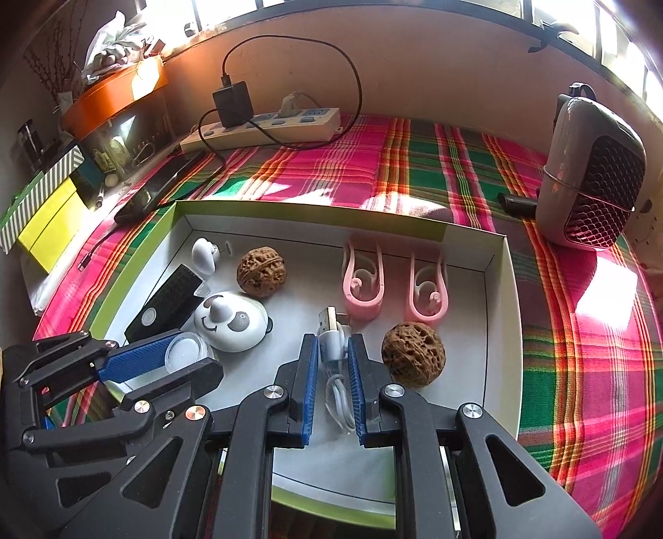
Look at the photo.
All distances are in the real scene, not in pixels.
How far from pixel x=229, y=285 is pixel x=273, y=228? It's about 2.0 inches.
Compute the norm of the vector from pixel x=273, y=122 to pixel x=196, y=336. About 11.8 inches, straight-line.
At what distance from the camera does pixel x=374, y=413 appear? Around 2.8 inches.
